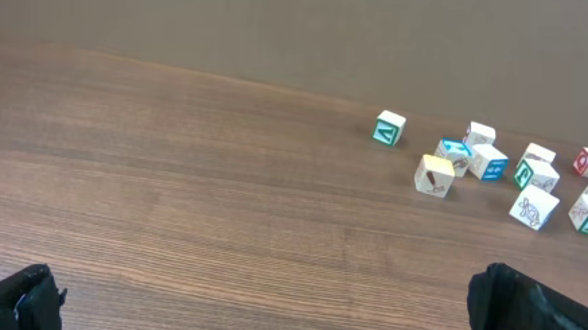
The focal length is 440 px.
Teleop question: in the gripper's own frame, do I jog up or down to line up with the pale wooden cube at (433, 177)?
down
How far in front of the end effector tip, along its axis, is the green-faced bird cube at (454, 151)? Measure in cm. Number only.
35.9
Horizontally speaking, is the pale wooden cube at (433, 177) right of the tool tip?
Yes
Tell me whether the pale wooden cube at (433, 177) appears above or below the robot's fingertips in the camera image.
Above
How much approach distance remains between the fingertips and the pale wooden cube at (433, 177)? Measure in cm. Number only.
31.3
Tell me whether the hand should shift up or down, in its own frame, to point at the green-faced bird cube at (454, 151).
down
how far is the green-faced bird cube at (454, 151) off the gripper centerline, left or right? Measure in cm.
right by 20.4
